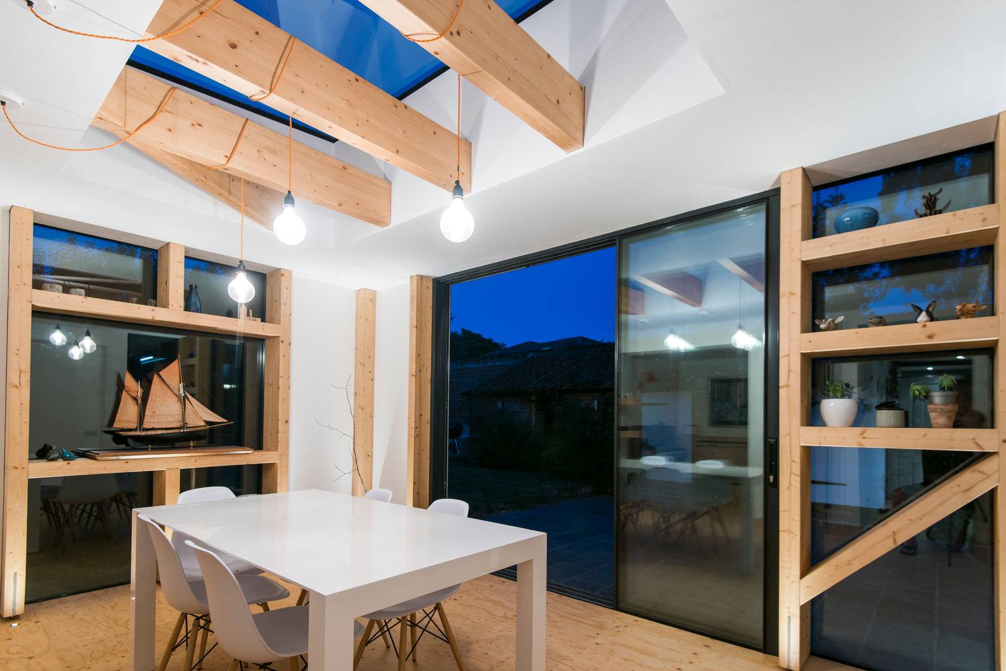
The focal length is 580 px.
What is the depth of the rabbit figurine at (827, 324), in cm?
290.4
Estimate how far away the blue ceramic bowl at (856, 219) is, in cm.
288.9
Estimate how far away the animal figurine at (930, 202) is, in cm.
274.2
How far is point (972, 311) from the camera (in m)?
2.520
